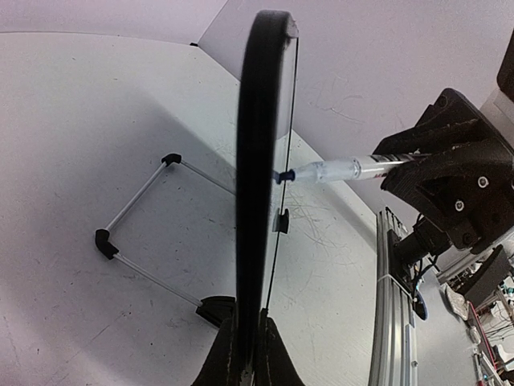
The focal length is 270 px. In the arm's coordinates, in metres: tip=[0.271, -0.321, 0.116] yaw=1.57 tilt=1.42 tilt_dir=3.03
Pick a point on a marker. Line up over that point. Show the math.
Marker: at (341, 169)
Going straight down, the gripper lands at: (151, 375)
Gap right in the image ≈ 0.008 m
Gap up in the image ≈ 0.047 m
Image right, in the arm's axes = (cos(yaw), sin(yaw)) = (cos(1.57), sin(1.57)) = (0.001, 1.000)
Image up, in the arm's axes = (-sin(yaw), cos(yaw)) = (-1.000, 0.001)
Move = gap right * image right + gap up * image up = 0.008 * (0.001, 1.000) + 0.047 * (-1.000, 0.001) = (-0.047, 0.008) m
Goal = tip + move = (0.271, -0.321) + (-0.047, 0.008) = (0.224, -0.313) m
Length of the move = sqrt((-0.047)^2 + 0.008^2) = 0.048 m
Already lined up (within 0.02 m)? 0.048 >= 0.02, so no
